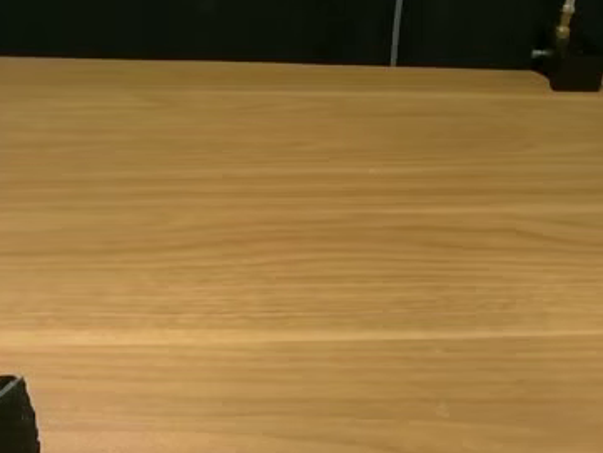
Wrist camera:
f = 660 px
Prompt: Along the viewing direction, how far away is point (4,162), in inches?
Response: Roughly 17.3 in.

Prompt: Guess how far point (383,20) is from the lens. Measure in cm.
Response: Roughly 64.4 cm.

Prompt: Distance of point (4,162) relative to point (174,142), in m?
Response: Roughly 0.112 m.

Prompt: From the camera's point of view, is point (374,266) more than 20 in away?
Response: No.

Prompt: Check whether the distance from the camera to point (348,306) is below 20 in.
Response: Yes.

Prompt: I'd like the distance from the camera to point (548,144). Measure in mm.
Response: Roughly 484 mm.

